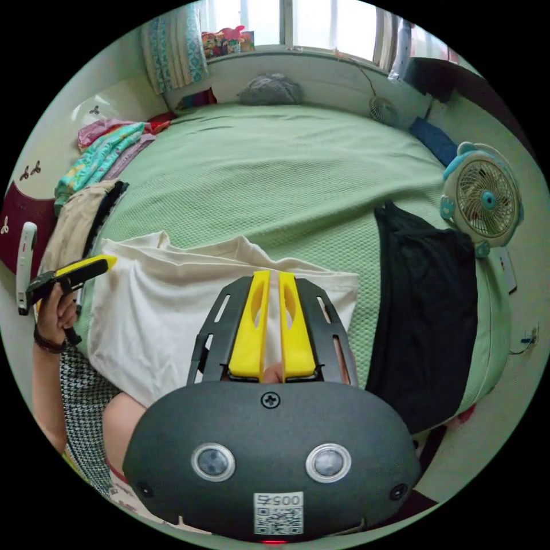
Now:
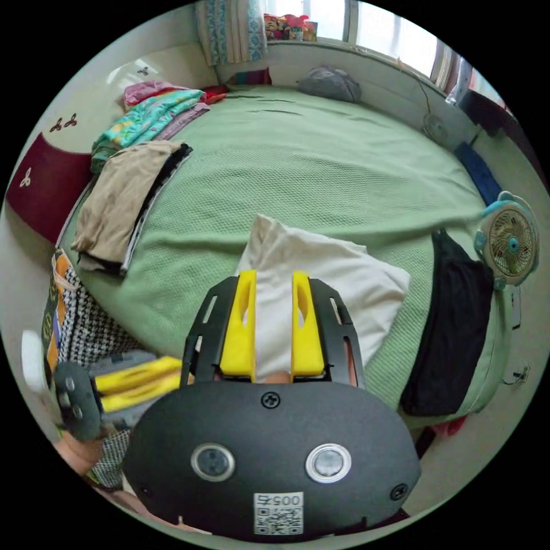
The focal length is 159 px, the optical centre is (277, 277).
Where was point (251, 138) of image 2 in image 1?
[178, 161]
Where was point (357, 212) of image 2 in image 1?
[270, 208]
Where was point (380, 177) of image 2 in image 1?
[306, 165]
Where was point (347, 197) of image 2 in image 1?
[261, 196]
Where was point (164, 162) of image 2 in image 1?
[100, 203]
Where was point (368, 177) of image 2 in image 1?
[289, 169]
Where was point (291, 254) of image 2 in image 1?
[189, 271]
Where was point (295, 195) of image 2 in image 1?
[203, 208]
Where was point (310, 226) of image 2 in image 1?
[214, 237]
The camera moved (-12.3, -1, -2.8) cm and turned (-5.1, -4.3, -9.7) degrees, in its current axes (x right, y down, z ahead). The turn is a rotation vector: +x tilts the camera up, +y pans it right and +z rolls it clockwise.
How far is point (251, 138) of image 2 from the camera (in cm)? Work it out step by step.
Same point in image 1: (178, 161)
Lens distortion: too large to triangulate
Estimated depth ≈ 34.3 cm
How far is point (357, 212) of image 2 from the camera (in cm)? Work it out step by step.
Same point in image 1: (270, 208)
Lens distortion: too large to triangulate
Estimated depth ≈ 26.4 cm
